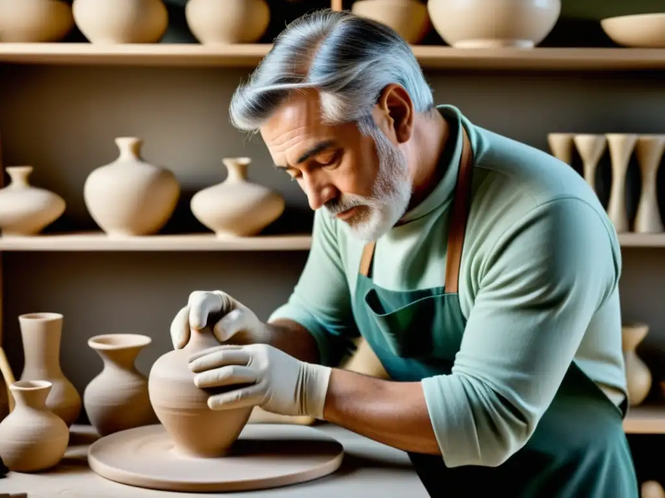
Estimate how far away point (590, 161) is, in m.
2.381
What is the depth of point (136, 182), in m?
2.314
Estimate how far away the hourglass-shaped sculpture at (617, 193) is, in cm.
240.6
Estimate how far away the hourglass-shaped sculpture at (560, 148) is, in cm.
240.8
